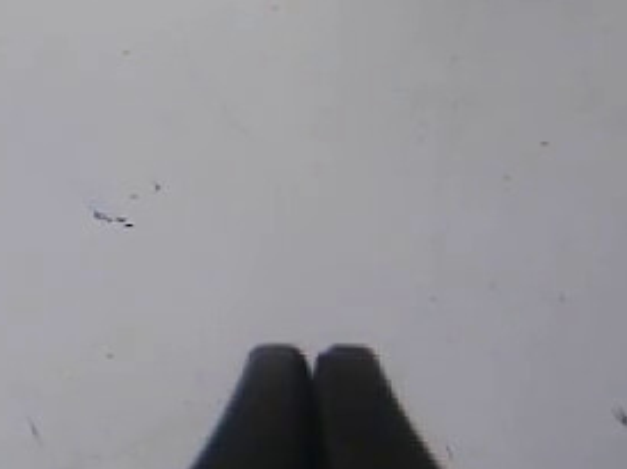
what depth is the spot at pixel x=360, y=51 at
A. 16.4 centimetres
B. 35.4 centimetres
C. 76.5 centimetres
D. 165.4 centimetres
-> B. 35.4 centimetres
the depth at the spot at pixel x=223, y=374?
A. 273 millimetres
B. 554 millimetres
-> A. 273 millimetres
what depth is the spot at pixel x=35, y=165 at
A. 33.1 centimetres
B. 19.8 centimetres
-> A. 33.1 centimetres
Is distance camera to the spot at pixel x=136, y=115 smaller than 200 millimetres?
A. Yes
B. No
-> B. No
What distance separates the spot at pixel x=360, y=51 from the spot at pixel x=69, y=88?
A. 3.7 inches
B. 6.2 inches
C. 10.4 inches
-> A. 3.7 inches
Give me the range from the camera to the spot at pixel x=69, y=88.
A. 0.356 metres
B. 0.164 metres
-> A. 0.356 metres
